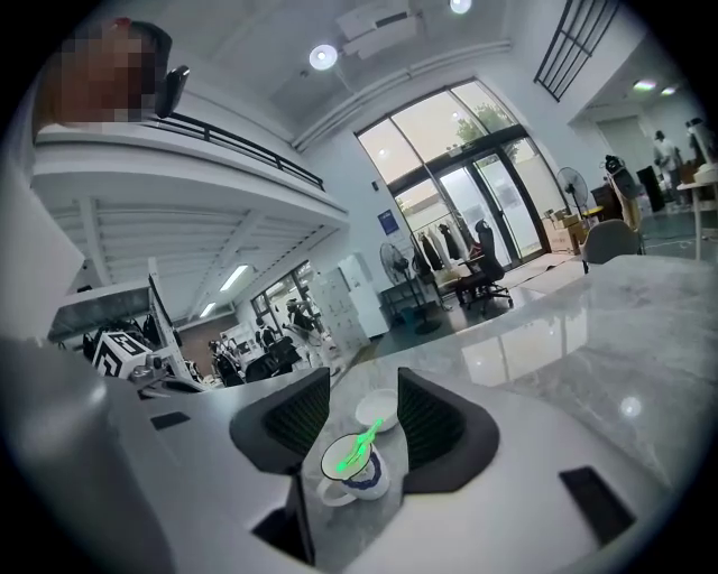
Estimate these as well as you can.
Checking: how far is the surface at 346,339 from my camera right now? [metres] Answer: 3.44 meters or so.
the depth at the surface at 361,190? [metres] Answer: It's roughly 3.27 meters from the lens.
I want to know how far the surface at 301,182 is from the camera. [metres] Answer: Roughly 2.22 meters.
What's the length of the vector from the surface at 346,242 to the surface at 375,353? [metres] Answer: My estimate is 2.30 meters.
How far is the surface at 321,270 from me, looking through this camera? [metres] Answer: 3.91 meters.
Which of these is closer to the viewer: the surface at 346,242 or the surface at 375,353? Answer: The surface at 375,353 sits closer.
